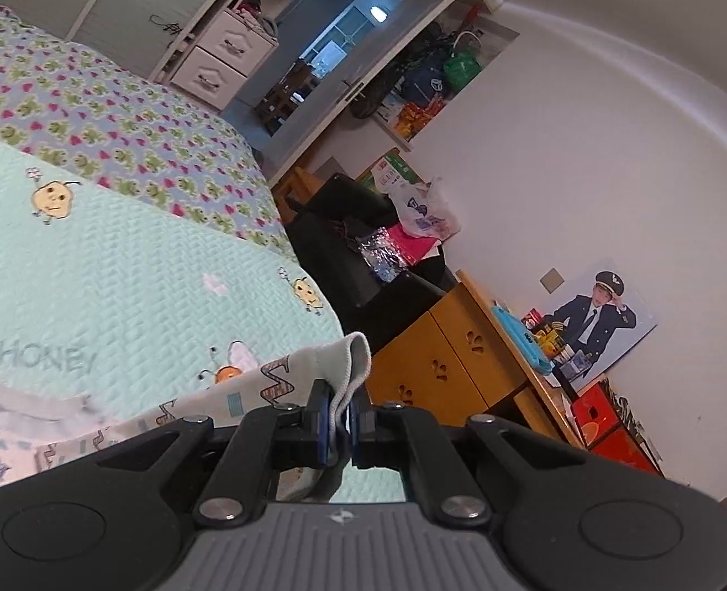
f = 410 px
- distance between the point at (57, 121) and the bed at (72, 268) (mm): 426
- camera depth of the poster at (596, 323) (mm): 1519
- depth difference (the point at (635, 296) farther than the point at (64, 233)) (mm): 958
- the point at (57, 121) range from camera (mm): 625
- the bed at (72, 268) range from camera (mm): 472
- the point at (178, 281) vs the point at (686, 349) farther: point at (686, 349)
